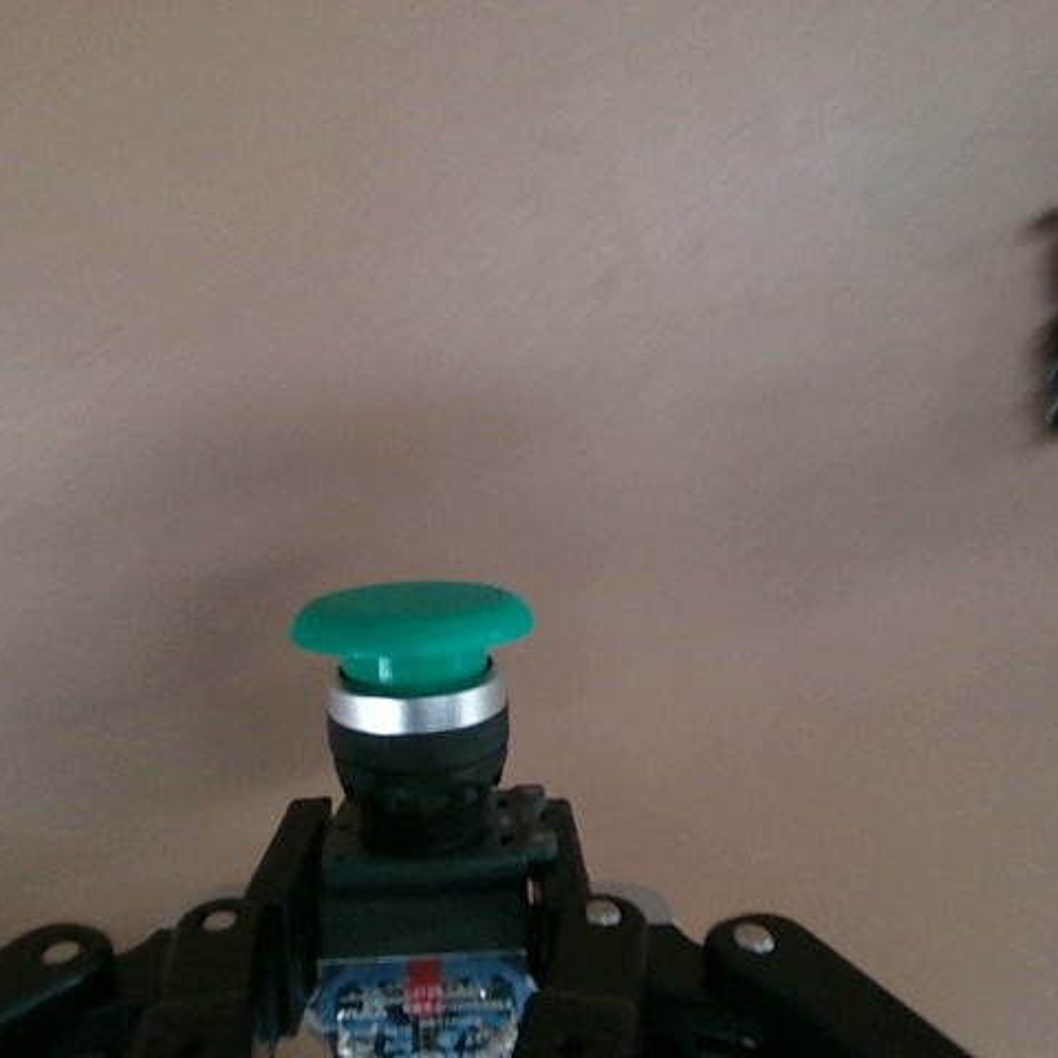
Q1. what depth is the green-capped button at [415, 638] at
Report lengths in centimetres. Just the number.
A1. 13

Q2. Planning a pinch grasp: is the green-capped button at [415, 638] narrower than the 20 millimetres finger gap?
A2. no

